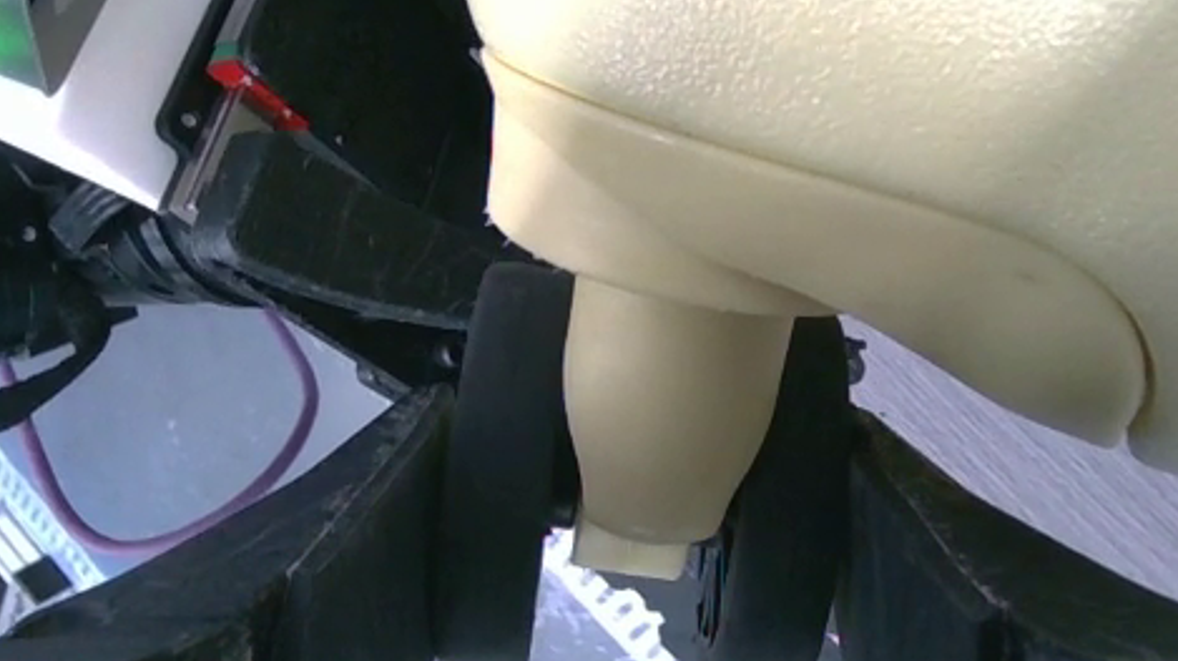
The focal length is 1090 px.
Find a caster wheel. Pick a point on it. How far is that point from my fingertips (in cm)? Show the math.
Where the fingertips would meet: pixel (640, 417), depth ≈ 14.9 cm
Caster wheel: pixel (501, 486), depth ≈ 12.0 cm
Forward = object depth - fingertip depth = 12.0 - 14.9 = -2.9 cm
Right of the fingertips ≈ -1.5 cm
Down from the fingertips ≈ 0.4 cm
Total distance = √(forward² + right² + down²) = √((-2.9)² + (-1.5)² + 0.4²) = 3.3 cm
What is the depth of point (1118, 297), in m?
0.090
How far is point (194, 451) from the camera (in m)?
0.616
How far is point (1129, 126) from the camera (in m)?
0.080
